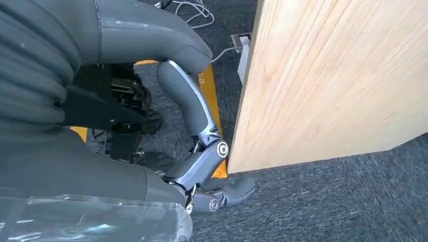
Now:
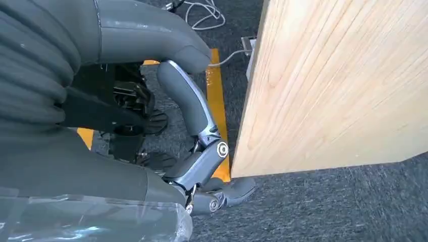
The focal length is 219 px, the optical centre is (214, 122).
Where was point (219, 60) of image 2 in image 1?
[210, 58]
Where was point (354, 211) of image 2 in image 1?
[348, 199]
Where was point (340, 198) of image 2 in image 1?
[334, 188]
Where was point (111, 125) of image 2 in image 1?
[109, 123]
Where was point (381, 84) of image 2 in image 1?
[371, 73]
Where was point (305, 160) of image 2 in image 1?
[300, 152]
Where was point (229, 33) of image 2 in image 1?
[219, 31]
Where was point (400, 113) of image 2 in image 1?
[389, 101]
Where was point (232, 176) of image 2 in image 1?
[229, 171]
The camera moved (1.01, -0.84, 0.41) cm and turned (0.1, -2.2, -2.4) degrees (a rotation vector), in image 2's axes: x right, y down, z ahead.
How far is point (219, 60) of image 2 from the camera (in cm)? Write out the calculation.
Match in image 1: (210, 58)
Lens distortion: small
Corrected for the turn = (210, 58) rotated by (-0.1, 2.2, 2.4) degrees = (221, 58)
Disparity in x = 221 - 219 = 2 px, too small to triangulate
Estimated depth ≈ 97.8 cm
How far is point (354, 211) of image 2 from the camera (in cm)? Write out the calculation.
Match in image 1: (348, 199)
Lens distortion: small
Corrected for the turn = (348, 199) rotated by (-0.1, 2.2, 2.4) degrees = (356, 207)
Disparity in y = 207 - 211 = -4 px, too small to triangulate
Estimated depth ≈ 67.7 cm
